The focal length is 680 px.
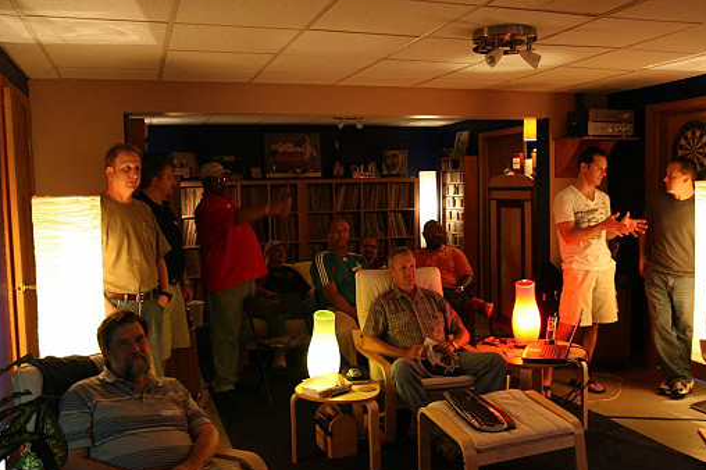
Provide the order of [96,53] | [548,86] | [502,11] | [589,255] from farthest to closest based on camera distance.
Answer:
[548,86]
[589,255]
[96,53]
[502,11]

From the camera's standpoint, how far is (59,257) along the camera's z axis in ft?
10.2

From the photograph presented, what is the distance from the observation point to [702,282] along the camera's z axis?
4262 mm

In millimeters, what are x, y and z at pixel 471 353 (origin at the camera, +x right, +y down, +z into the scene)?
(705, 704, 3981)

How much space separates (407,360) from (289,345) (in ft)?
4.94

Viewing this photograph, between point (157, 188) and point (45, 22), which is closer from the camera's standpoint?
point (45, 22)

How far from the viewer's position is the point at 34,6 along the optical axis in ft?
9.60

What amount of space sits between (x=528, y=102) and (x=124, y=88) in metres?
3.38

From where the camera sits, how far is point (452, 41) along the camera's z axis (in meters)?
3.81

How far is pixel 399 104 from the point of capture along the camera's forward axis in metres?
5.64

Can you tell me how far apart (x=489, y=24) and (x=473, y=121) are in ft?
16.6

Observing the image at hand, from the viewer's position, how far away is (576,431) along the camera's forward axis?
3.22 meters

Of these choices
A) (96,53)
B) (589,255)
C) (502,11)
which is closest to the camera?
(502,11)

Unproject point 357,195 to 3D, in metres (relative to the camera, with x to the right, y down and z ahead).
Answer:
(0.07, -0.51, 8.79)

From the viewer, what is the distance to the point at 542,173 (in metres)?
6.22

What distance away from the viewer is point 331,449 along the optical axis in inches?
150

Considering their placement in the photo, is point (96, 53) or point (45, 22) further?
point (96, 53)

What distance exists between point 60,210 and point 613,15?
108 inches

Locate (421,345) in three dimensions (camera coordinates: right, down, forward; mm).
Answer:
(400, 641, 3911)

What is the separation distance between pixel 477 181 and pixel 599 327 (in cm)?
298

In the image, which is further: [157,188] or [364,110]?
[364,110]

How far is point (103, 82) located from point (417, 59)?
88.7 inches

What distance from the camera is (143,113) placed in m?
5.12
